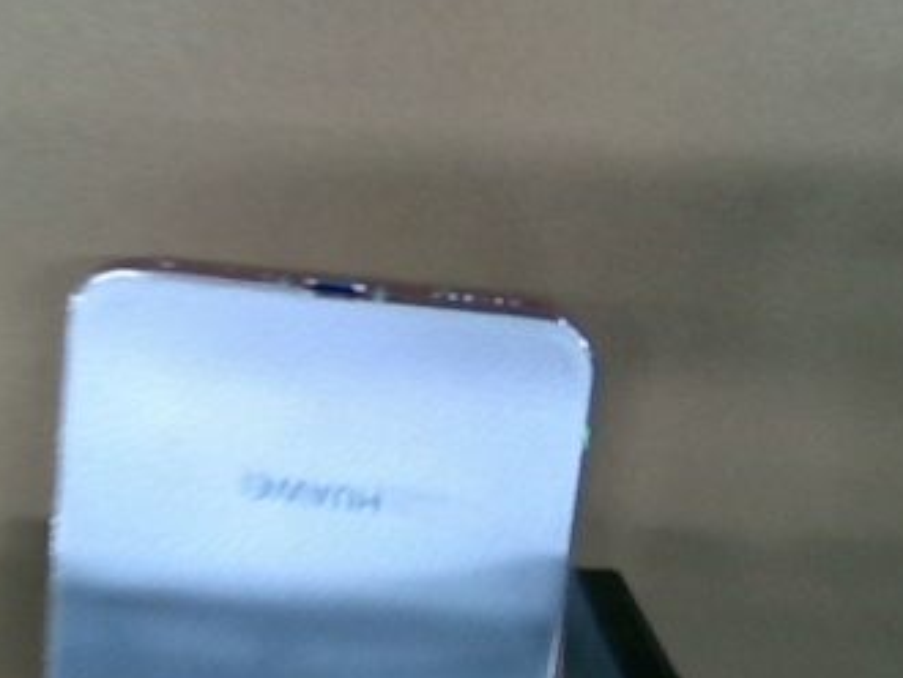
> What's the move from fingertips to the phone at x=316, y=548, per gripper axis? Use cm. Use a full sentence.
My fingers reach the phone at x=316, y=548 once I move 0.8 centimeters to the right, 1.1 centimeters up and 0.8 centimeters back.
